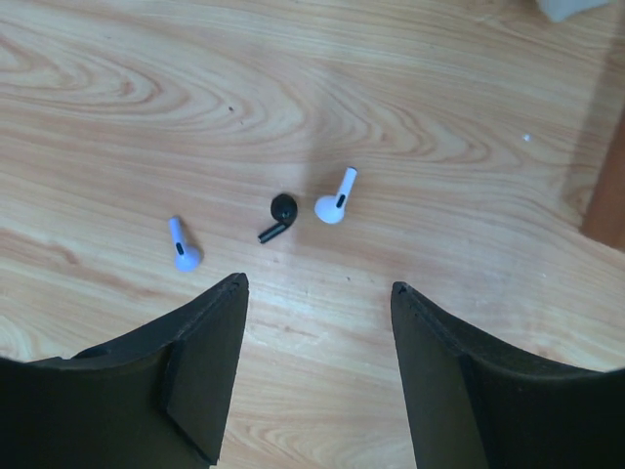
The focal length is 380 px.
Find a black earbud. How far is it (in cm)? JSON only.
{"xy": [283, 205], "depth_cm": 21.4}
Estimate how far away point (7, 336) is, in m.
0.266
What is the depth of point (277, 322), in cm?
24.0
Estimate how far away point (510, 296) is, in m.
0.220
